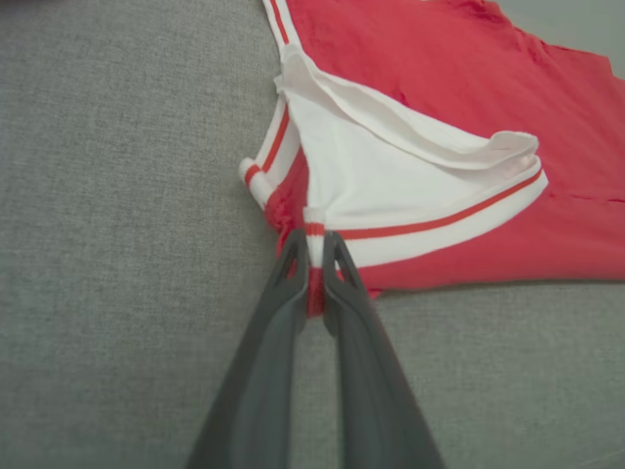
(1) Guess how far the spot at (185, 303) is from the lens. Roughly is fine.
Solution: 0.12 meters
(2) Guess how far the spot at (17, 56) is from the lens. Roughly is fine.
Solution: 0.12 meters
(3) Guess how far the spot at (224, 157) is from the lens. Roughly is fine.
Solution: 0.14 meters
